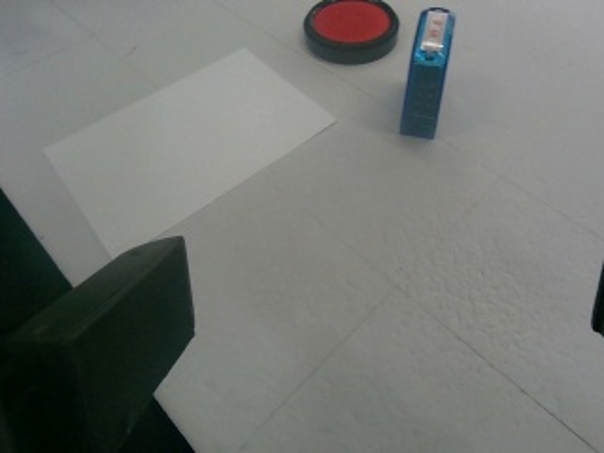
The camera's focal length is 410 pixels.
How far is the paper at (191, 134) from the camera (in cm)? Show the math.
True size ≈ 14.4 cm
Edge pixels: (80, 205), (280, 79)
Size in the image = sqrt((280 - 80)^2 + (205 - 79)^2) = 236 px
Distance = focal length * true size / size in the image = 410 * 14.4 / 236 = 25.0 cm
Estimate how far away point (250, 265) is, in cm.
20.5
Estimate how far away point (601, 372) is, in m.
0.17
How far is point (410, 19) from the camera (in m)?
0.32
